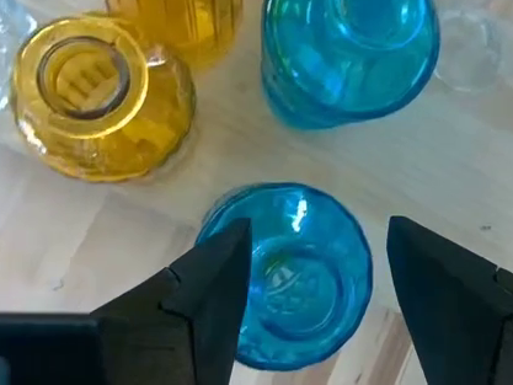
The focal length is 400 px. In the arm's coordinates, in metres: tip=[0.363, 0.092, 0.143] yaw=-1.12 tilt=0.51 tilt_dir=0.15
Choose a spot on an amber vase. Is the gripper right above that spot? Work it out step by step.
Amber vase: at (90, 97)
Where the gripper would land: (318, 235)
Gap right in the image ≈ -0.068 m
Gap up in the image ≈ 0.039 m
Image right, in the arm's axes = (cos(yaw), sin(yaw)) = (cos(-1.12), sin(-1.12)) = (0.436, -0.900)
Image up, in the arm's axes = (-sin(yaw), cos(yaw)) = (0.900, 0.436)
Move = gap right × image right + gap up × image up = -0.068 × (0.436, -0.900) + 0.039 × (0.900, 0.436) = (0.005, 0.078) m
New position = tip + move = (0.363, 0.092) + (0.005, 0.078) = (0.368, 0.170) m
Length of the move = √(0.005² + 0.078²) = 0.078 m
Lined up (within 0.02 m)? 0.078 ≥ 0.02, so no
